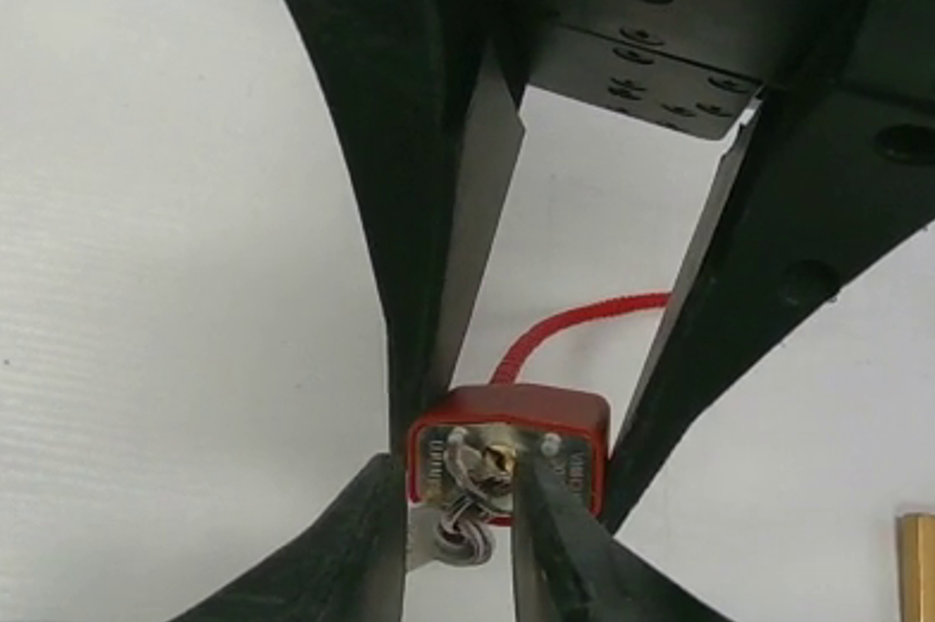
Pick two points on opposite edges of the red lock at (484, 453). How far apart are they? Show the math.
Actual size ~ 3.4 cm
Edge pixels: (409, 453), (604, 453)
Size in the image = 604 - 409 = 195 px
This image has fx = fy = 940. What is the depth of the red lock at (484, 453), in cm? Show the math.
Distance from the camera = focal length * actual size / size in the image = 940 * 3.4 / 195 = 16.4 cm
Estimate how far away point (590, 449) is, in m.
0.16
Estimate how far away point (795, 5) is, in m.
0.10
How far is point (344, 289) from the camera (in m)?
0.30
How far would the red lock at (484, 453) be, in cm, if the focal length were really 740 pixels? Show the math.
Distance from the camera = focal length * actual size / size in the image = 740 * 3.4 / 195 = 12.9 cm
